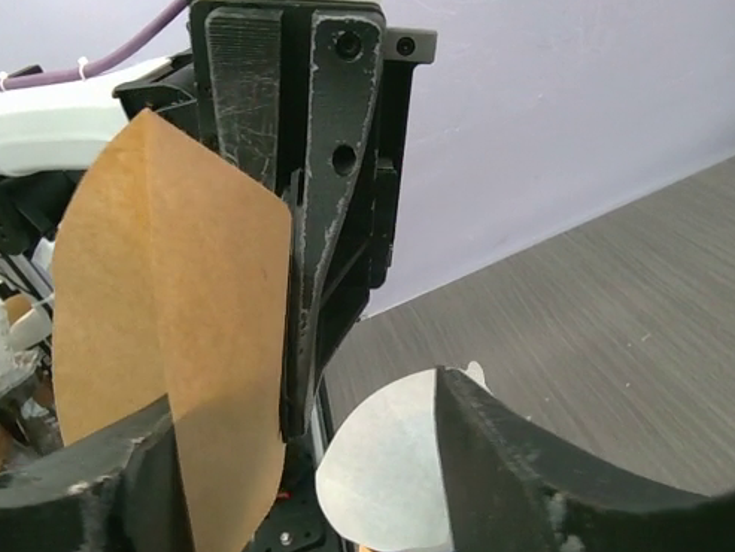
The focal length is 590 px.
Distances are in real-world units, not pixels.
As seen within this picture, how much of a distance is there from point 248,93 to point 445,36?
622 millimetres

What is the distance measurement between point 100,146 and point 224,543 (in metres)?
0.304

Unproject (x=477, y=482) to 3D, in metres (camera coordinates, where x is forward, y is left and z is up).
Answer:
(0.101, -0.019, -0.036)

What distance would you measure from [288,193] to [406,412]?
0.579 ft

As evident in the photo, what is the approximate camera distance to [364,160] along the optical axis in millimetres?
194

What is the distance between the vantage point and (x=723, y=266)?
2.054ft

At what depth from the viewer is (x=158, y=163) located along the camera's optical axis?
0.112 m

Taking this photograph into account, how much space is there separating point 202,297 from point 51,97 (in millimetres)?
315

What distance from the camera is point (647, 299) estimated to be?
2.059 feet

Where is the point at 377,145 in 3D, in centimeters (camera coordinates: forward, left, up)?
(20.1, -0.3, 4.4)

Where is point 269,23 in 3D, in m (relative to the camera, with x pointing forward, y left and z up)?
(0.171, 0.029, 0.073)

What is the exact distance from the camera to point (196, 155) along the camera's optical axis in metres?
0.117

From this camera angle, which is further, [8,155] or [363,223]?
[8,155]

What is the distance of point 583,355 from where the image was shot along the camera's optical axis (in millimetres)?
594

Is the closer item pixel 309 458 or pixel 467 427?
pixel 467 427

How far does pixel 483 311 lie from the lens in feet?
2.362

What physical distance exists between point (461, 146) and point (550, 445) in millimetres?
741

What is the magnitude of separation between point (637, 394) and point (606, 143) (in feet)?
1.416

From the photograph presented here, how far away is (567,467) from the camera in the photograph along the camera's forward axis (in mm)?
81

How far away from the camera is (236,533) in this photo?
4.90 inches

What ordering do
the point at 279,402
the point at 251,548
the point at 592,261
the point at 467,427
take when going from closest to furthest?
1. the point at 467,427
2. the point at 279,402
3. the point at 251,548
4. the point at 592,261

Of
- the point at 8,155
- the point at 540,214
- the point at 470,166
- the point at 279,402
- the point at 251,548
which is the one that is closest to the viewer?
the point at 279,402

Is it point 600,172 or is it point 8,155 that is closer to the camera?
point 8,155
